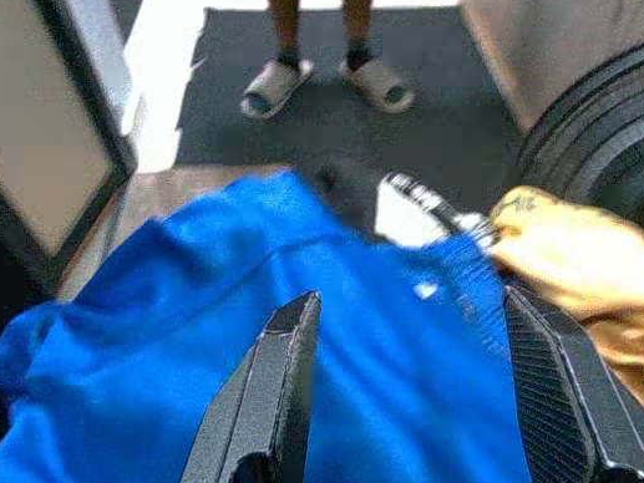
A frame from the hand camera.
Tell me the distance between the camera and the tan garment at 624,308.
about 243 mm
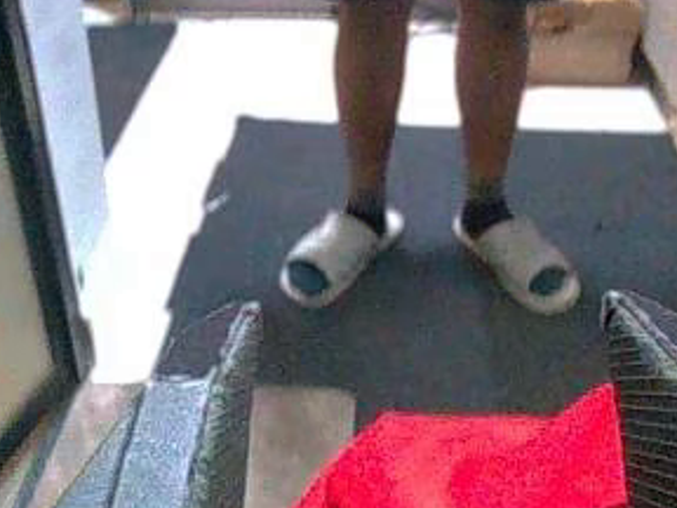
Tell me the distance between the camera and the surface at 513,448.
about 352 mm
